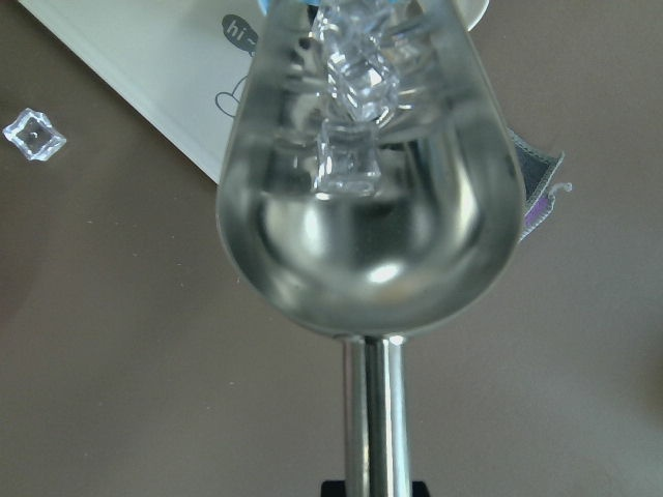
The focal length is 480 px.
Prompt: Give the 3D distance separating the surface at (448,345) and the surface at (313,212). No need to be exact.
Response: 24cm

Prompt: distance from camera to the surface at (597,270)? No need to be exact.
Response: 35cm

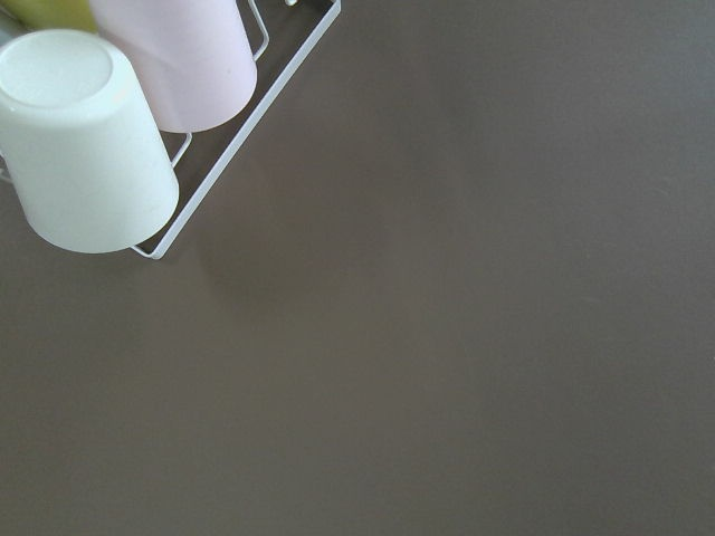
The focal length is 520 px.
Prompt: Give the 3D distance separating the surface at (163,30) and the surface at (574,399). No need to be exact.
Response: 32cm

Prompt: distance from camera to the surface at (163,30)? No need to be exact.
Response: 22cm

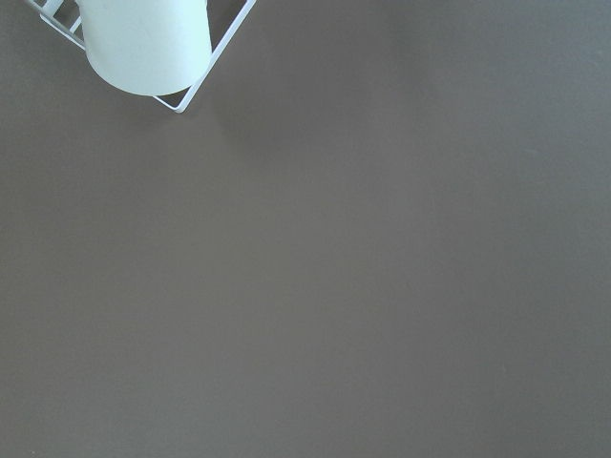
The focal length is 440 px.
Prompt: Give the 3D distance separating the surface at (180,194) and the surface at (290,197). No need to be exact.
Response: 9cm

Prompt: distance from camera to the surface at (61,283)? No need to be exact.
Response: 36cm

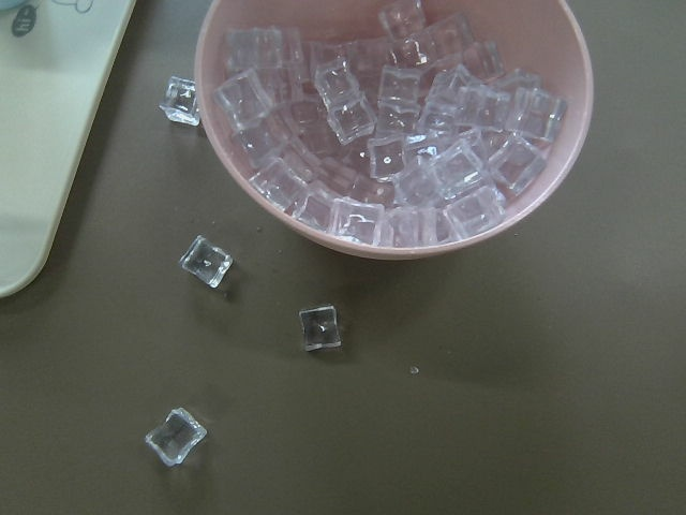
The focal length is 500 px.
Prompt: Give the 3D distance separating the surface at (347,279) and the surface at (601,127). No need to be exact.
Response: 22cm

Prompt: distance from camera to the surface at (124,473)? No need to be exact.
Response: 28cm

